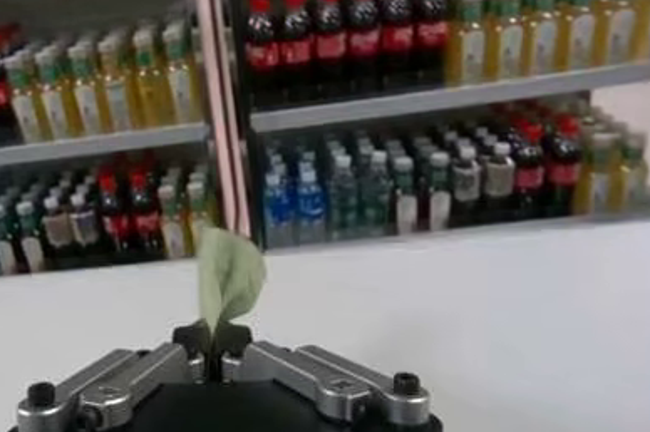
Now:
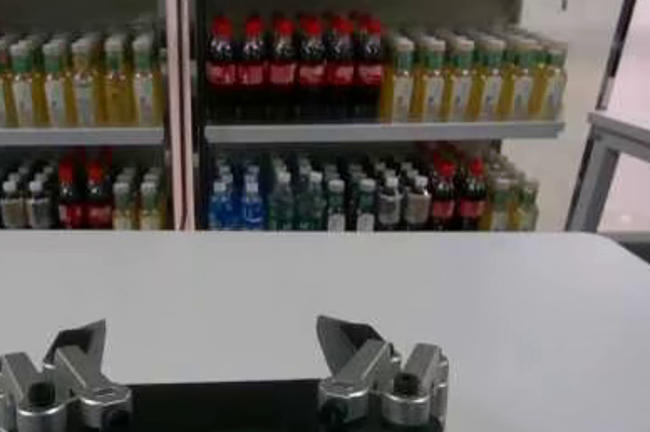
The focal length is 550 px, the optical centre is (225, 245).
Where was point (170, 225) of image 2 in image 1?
[222, 226]
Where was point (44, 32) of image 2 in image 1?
[69, 35]
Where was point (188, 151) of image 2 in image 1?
[235, 144]
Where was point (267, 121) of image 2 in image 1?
[318, 101]
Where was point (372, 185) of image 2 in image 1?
[445, 158]
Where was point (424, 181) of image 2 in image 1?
[506, 148]
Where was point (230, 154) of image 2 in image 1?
[281, 142]
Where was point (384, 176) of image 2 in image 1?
[457, 147]
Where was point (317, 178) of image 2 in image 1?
[381, 157]
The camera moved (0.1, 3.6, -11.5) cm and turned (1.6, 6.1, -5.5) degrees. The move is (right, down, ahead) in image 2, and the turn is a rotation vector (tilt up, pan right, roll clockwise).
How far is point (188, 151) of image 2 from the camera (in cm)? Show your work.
In image 1: (235, 144)
Lens distortion: small
With the camera's turn undone = (235, 144) rotated by (-1.6, -6.1, 5.5) degrees = (185, 158)
Parallax in y = 158 - 151 = 7 px, too small to triangulate
Estimated depth ≈ 124.3 cm
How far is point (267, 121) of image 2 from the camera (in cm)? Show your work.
In image 1: (318, 101)
Lens distortion: small
With the camera's turn undone = (318, 101) rotated by (-1.6, -6.1, 5.5) degrees = (271, 126)
Parallax in y = 126 - 121 = 5 px, too small to triangulate
Estimated depth ≈ 132.8 cm
